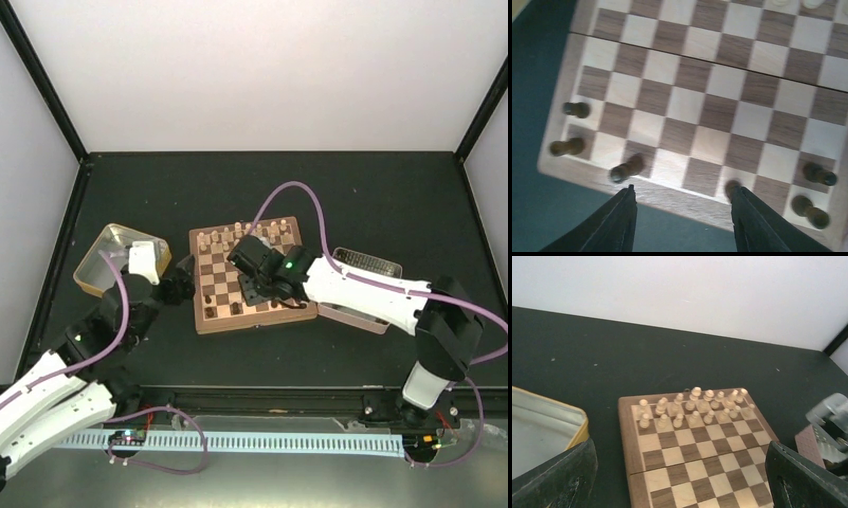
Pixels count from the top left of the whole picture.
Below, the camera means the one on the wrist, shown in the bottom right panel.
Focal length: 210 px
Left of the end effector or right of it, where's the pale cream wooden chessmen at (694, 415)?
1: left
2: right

2: right

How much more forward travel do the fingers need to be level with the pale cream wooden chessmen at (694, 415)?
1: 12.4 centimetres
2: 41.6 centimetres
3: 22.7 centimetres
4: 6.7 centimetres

3: 22.7 centimetres

